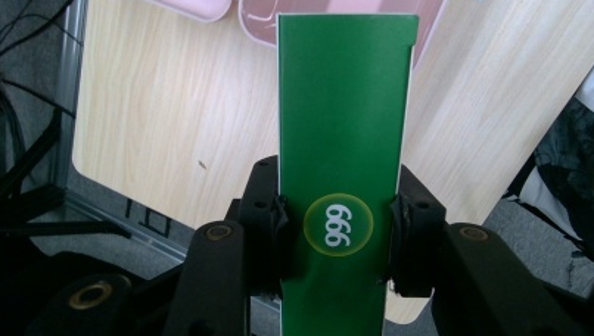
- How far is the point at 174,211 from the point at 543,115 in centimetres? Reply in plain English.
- Just about 51 cm.
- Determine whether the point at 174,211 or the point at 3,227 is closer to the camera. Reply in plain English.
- The point at 174,211 is the nearer one.
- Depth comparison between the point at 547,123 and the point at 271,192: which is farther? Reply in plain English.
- That would be the point at 547,123.
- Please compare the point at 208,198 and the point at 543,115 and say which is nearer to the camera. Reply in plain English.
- Looks like the point at 543,115.
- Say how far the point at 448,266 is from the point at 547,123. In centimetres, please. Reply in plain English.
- Around 39 cm.
